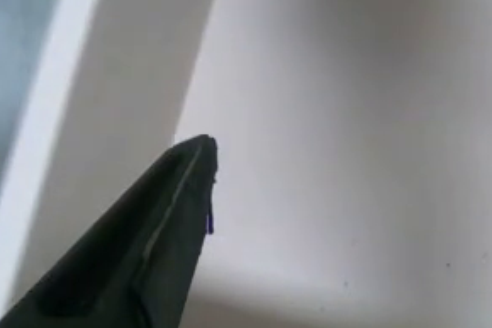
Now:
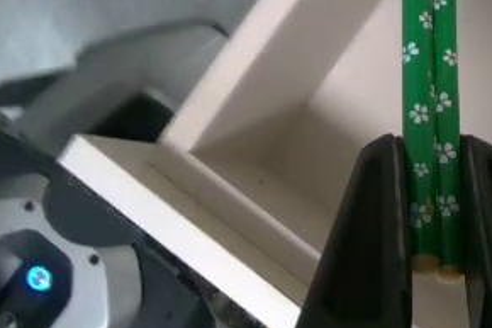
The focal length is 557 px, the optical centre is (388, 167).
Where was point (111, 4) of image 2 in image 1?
out of view
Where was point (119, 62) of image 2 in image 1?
out of view
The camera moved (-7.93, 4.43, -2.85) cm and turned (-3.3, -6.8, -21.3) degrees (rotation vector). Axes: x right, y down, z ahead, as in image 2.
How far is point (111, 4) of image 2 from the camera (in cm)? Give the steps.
In image 1: out of view, so can't triangulate
Depth ≈ 87.5 cm
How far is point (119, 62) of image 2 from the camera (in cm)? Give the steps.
In image 1: out of view, so can't triangulate
Depth ≈ 62.3 cm
